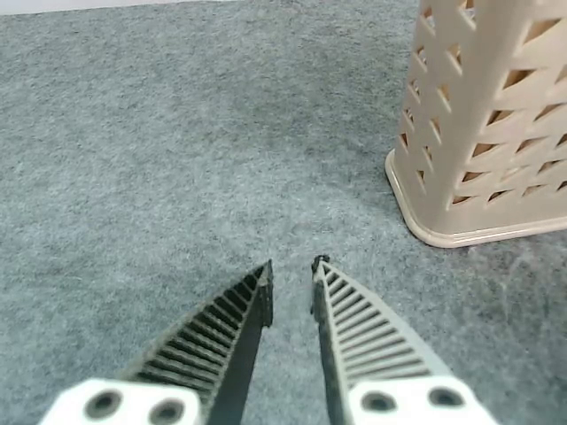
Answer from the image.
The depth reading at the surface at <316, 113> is 269 millimetres.
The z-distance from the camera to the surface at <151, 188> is 239 millimetres.
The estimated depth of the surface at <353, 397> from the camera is 70 millimetres.
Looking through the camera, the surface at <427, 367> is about 81 millimetres away.
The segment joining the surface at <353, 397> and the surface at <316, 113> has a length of 222 millimetres.
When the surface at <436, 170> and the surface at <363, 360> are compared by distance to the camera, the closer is the surface at <363, 360>.
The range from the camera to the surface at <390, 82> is 284 millimetres.
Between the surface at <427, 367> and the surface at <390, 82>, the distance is 241 millimetres.
